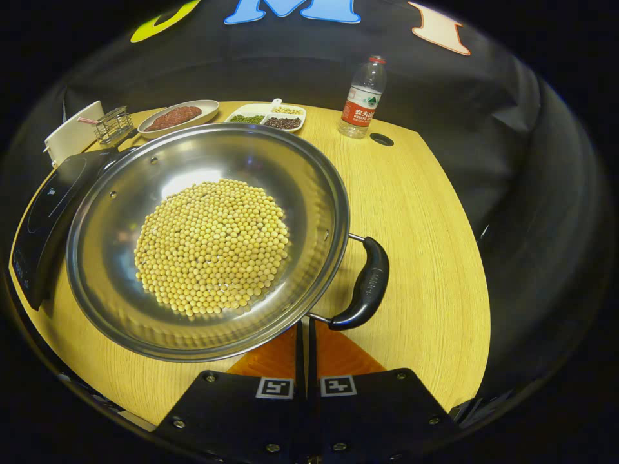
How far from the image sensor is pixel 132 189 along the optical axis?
0.555 ft

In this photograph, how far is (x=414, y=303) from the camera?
0.186 m

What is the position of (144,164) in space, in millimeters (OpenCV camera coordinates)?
(-194, -94, 174)

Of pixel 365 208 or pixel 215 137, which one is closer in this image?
pixel 215 137

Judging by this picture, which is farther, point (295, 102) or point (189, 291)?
point (295, 102)

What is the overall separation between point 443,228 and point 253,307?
27.8 cm

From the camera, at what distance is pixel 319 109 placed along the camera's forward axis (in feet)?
1.532

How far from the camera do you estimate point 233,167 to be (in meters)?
0.219

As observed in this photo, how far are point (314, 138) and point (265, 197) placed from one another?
0.229 meters

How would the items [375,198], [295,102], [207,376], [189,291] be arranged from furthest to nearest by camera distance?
[295,102], [375,198], [189,291], [207,376]

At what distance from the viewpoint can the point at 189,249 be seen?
0.170m

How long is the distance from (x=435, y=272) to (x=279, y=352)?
20.9 centimetres

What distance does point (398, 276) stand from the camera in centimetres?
20.6

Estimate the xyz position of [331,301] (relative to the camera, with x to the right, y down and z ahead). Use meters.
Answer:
(0.021, 0.073, 0.179)

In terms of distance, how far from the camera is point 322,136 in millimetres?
368

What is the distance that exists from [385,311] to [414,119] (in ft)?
1.852

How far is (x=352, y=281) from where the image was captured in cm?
19.4

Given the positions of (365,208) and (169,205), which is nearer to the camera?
(169,205)

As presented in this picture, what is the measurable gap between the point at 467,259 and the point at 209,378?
32.2cm

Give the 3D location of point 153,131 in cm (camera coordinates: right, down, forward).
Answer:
(-33.9, -25.7, 30.4)

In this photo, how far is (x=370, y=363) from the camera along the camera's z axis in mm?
79

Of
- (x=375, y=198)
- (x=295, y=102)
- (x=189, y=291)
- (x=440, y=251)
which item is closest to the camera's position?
(x=189, y=291)

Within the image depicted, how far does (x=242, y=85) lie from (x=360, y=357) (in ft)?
2.214
